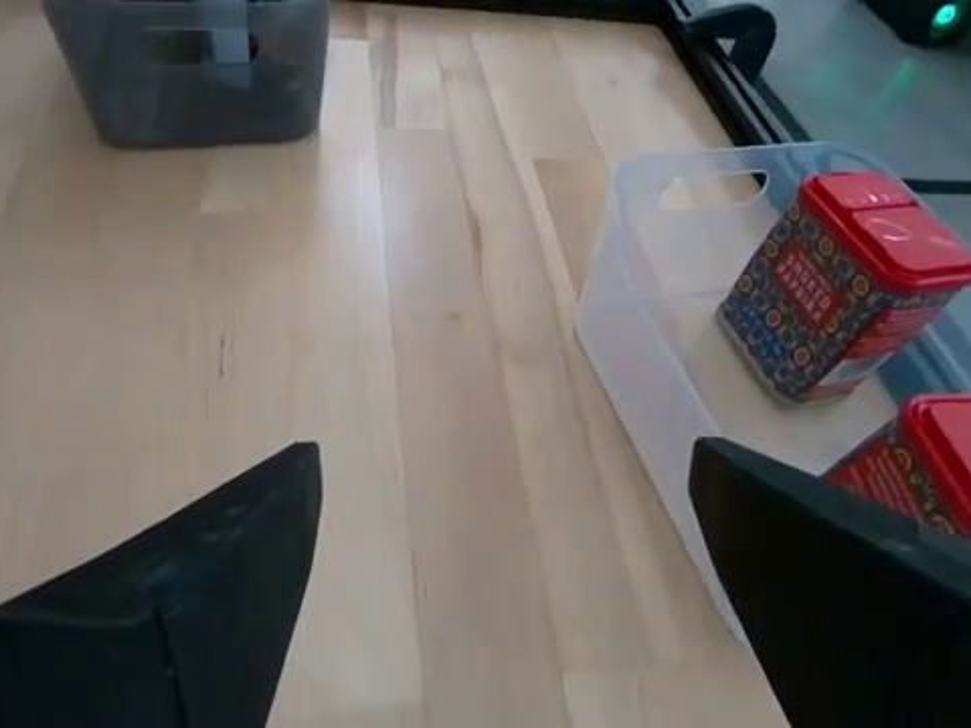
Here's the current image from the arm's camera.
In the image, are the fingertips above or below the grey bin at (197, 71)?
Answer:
below
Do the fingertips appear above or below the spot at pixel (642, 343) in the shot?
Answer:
below
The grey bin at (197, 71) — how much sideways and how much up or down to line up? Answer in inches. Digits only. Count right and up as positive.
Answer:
[-5.2, +3.0]
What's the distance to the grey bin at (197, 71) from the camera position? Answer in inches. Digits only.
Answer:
12.7
